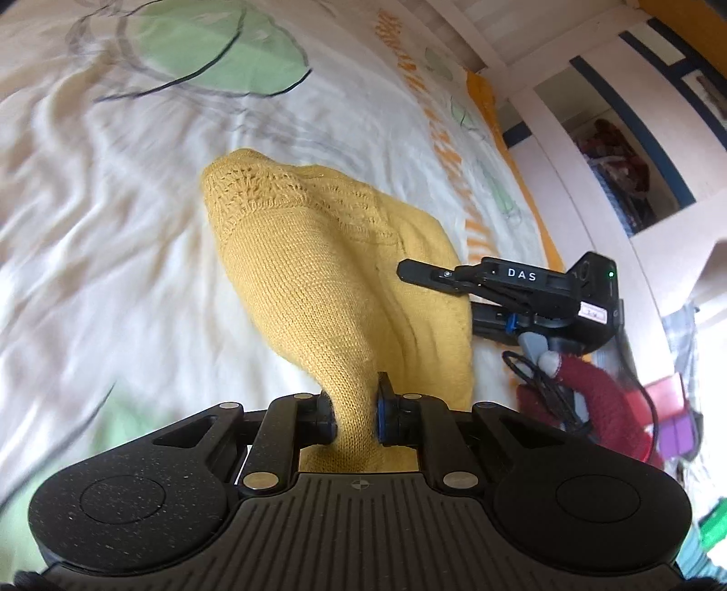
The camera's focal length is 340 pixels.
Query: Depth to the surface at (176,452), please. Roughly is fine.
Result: Somewhere near 7 cm.
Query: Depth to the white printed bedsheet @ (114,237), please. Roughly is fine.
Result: Somewhere near 13 cm.
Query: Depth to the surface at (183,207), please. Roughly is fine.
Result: Somewhere near 17 cm.
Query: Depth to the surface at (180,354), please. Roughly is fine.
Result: Somewhere near 14 cm.
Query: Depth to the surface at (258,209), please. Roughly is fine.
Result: Somewhere near 15 cm.
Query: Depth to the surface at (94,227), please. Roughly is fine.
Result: Somewhere near 12 cm.
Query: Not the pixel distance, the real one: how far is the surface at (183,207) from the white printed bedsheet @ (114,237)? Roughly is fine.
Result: 5 cm
